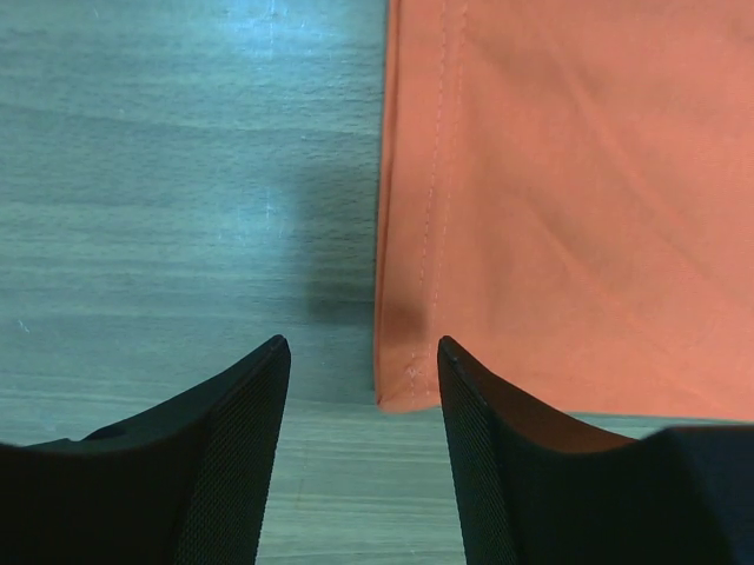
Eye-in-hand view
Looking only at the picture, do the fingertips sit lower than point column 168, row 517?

No.

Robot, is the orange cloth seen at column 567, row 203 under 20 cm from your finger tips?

Yes.

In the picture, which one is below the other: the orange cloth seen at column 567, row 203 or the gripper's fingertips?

The gripper's fingertips.

